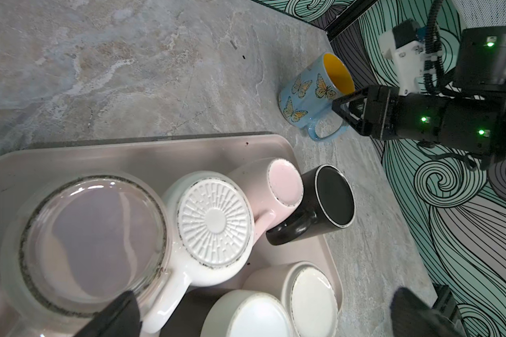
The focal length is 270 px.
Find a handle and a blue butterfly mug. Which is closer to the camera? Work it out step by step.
Handle: pixel (175, 289), depth ≈ 20.2 cm
Blue butterfly mug: pixel (323, 82), depth ≈ 43.1 cm
Depths: 20.2 < 43.1
Closer to the camera: handle
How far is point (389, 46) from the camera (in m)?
0.36
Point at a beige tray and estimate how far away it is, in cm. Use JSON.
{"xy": [159, 161], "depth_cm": 31.5}
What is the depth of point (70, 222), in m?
0.14
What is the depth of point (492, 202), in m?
0.61
